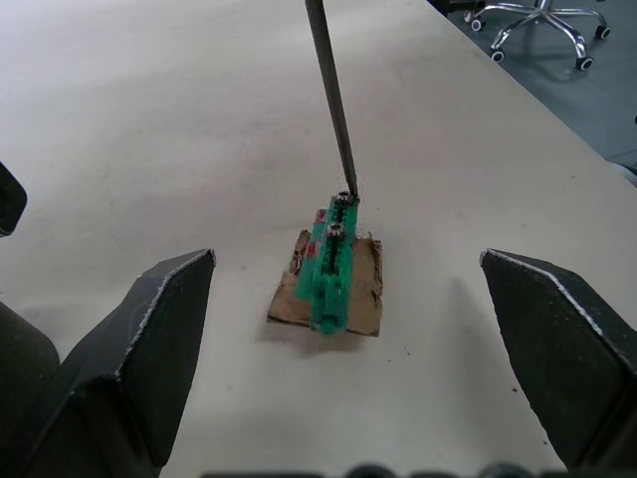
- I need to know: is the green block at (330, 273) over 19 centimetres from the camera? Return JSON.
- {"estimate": false}
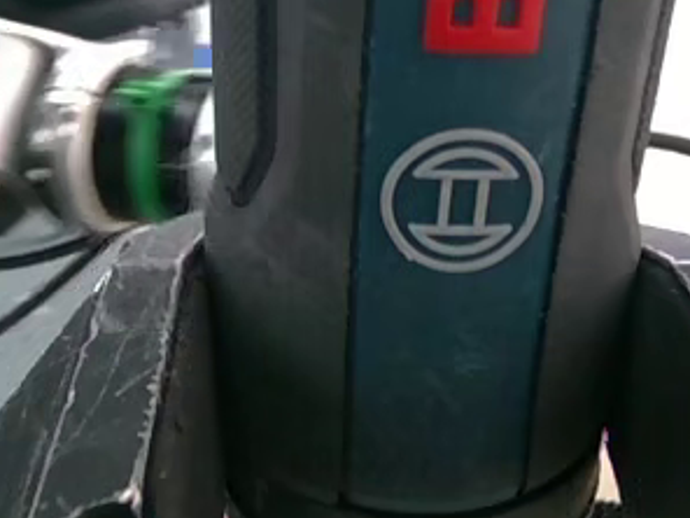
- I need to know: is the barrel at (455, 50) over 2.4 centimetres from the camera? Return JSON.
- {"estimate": true}
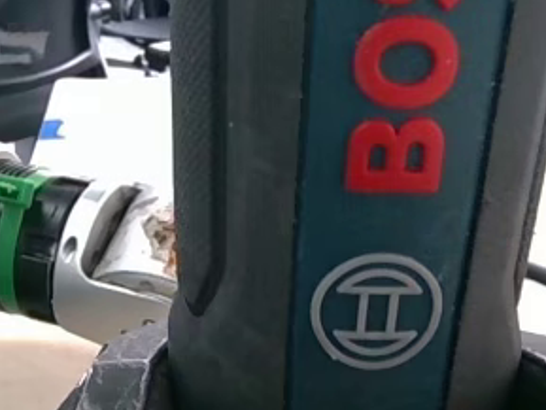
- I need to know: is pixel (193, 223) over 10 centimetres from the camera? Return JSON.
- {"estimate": false}
